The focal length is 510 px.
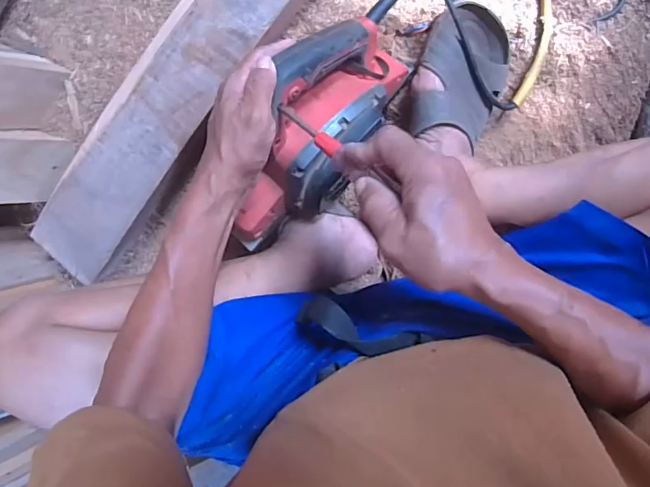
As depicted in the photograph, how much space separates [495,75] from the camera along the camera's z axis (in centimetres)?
54.9

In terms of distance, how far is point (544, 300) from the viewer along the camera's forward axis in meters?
0.32

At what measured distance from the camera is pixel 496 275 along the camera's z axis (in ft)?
1.08

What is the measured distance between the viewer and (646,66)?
540mm

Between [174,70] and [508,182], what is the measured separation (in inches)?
14.57

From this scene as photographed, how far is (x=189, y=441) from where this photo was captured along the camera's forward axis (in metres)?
0.46

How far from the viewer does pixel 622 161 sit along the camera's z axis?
42.1cm

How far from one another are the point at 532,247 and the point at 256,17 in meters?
0.36

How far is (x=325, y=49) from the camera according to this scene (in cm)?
43.4

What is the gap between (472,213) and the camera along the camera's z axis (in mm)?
342

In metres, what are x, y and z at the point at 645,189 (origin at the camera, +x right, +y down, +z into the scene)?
(0.300, -0.039, 0.401)

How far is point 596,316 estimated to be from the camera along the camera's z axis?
0.32m

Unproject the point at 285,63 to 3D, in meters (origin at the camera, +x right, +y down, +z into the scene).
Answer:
(-0.034, -0.156, 0.420)

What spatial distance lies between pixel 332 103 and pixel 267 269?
18.8 cm

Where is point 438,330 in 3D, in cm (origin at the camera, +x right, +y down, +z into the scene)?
(9.4, 7.3, 41.1)
